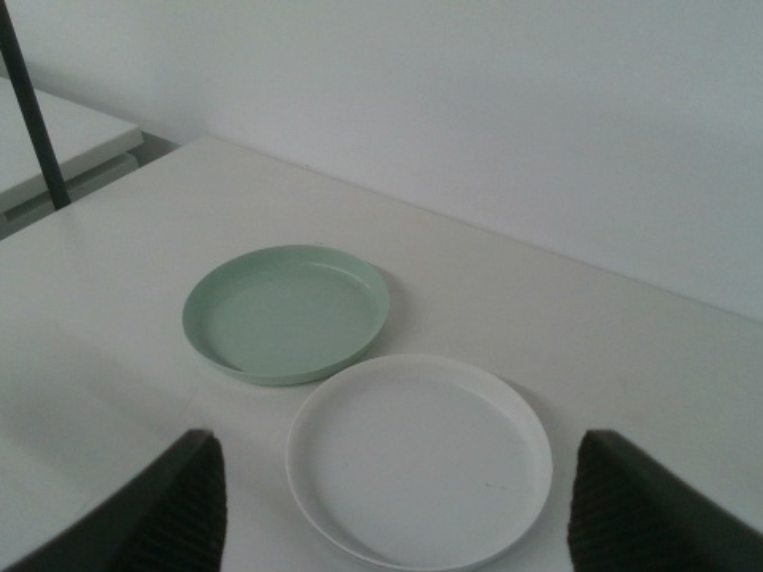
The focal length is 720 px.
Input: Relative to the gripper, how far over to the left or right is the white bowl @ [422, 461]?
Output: 0.036m right, roughly.
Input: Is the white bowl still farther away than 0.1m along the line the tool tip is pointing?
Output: Yep
